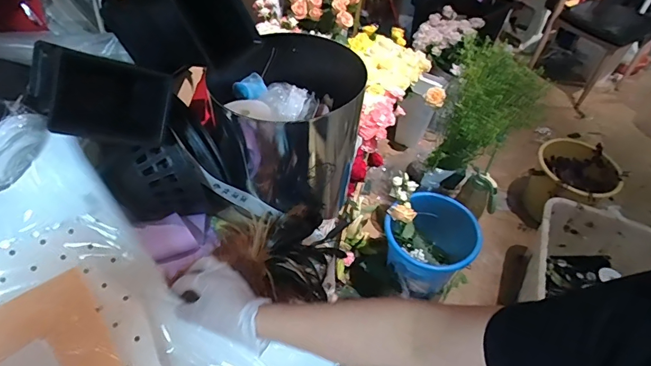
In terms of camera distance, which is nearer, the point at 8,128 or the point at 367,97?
the point at 8,128

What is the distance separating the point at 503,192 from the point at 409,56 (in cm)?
88.8

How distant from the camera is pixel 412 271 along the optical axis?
141.8cm

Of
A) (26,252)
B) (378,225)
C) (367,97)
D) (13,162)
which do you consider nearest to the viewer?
(26,252)

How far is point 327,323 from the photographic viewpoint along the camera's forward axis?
44.1 centimetres

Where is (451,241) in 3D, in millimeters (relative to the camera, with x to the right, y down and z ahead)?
(492, 228, 1649)

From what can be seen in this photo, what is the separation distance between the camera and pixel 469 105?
1.50m

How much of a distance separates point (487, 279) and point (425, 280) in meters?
0.42

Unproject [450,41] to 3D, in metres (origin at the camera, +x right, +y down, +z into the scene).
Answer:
(0.659, -0.744, 2.215)

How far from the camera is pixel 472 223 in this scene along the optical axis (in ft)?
5.21

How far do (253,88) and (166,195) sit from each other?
0.804ft

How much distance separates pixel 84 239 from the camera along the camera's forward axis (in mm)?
597

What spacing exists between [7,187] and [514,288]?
1.61 meters

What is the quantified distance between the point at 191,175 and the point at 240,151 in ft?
0.28

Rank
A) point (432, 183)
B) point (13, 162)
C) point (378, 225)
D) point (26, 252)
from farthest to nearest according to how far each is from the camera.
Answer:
point (378, 225)
point (432, 183)
point (13, 162)
point (26, 252)

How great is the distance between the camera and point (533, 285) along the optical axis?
1598mm

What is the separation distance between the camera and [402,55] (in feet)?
5.51

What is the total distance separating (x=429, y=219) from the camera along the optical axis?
5.253 ft

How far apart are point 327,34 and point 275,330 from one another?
4.320 feet

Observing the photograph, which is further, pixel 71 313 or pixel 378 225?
pixel 378 225

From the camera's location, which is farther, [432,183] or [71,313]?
[432,183]

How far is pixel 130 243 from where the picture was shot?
23.57 inches

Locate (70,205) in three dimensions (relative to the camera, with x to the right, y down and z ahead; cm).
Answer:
(-36.6, 3.2, 60.0)
